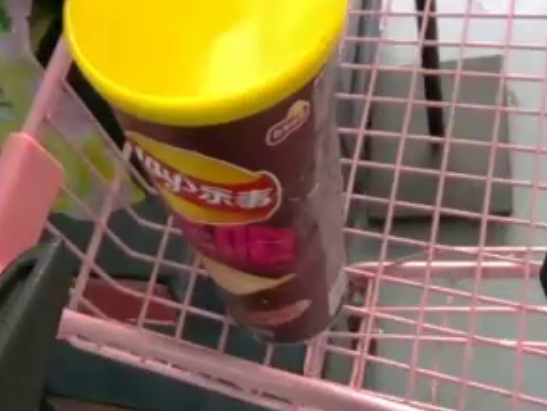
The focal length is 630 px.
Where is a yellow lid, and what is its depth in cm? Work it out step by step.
Location: (206, 19)
Edge pixels: (66, 33), (340, 33)
Apparent span = 340 − 66 = 274 px
Physical span ≈ 6.6 cm
Depth = focal length × physical span ÷ apparent span = 630 × 6.6 ÷ 274 = 15.2 cm
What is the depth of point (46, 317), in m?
0.111
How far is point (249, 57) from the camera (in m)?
0.143
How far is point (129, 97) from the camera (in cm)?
14.5
